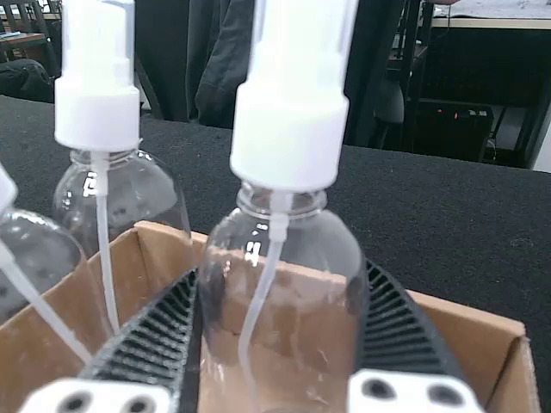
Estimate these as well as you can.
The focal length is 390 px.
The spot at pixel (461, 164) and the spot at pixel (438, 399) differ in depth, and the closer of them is the spot at pixel (438, 399).
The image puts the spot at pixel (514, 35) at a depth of 1.301 meters.
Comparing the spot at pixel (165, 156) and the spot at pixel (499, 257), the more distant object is the spot at pixel (165, 156).
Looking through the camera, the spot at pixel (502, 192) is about 0.255 meters away.
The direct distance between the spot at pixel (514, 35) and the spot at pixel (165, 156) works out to 1.431 meters.
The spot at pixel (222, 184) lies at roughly 0.277 meters from the camera.
